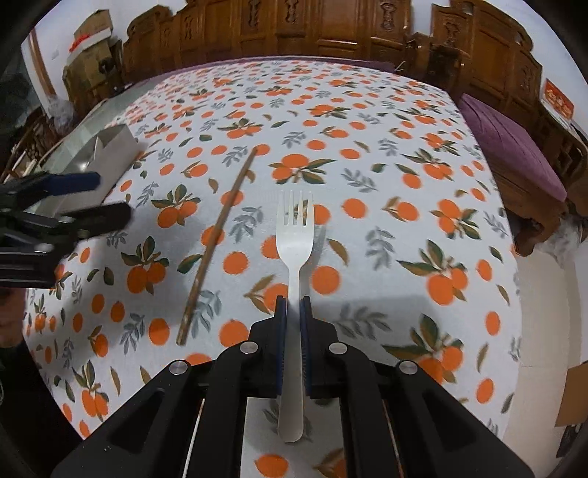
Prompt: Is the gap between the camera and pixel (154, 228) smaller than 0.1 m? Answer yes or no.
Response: no

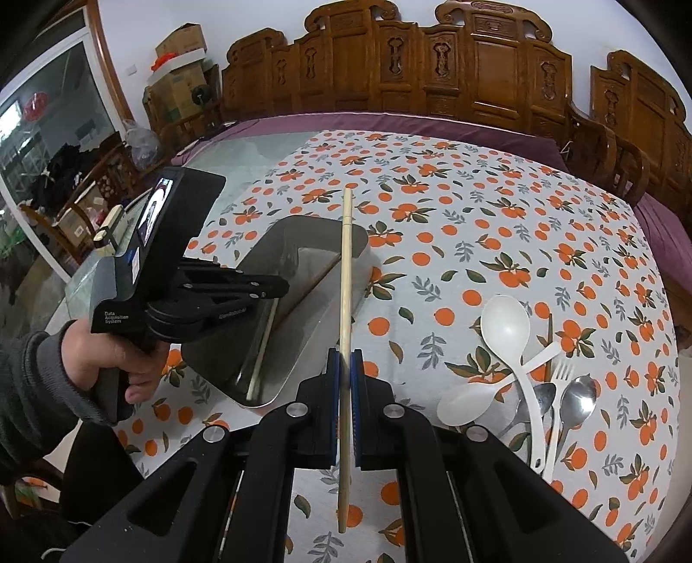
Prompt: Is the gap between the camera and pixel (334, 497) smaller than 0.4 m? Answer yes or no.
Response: yes

